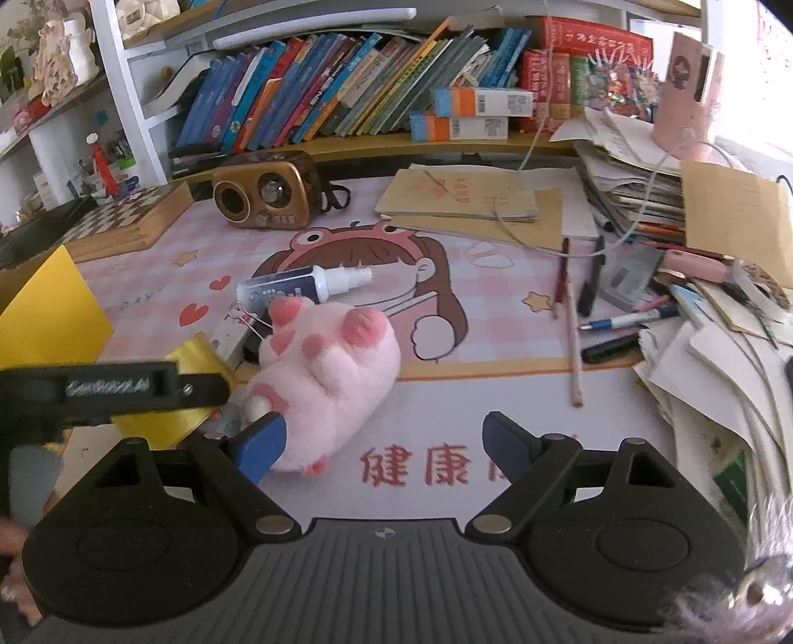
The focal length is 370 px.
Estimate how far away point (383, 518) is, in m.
0.184
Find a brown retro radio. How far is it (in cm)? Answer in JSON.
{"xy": [279, 190], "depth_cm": 37.5}
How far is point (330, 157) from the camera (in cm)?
51.5
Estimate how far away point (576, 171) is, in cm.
42.4
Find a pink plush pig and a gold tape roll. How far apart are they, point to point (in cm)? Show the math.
Pink plush pig: at (328, 360), depth ≈ 18.0 cm
Gold tape roll: at (163, 430), depth ≈ 17.0 cm
Gap in the image plane ≈ 9.9 cm
Depth gap = 18.0 - 17.0 = 1.0 cm
Distance = √(gap in the image plane² + depth gap²) = √(9.9² + 1.0²) = 10.0 cm
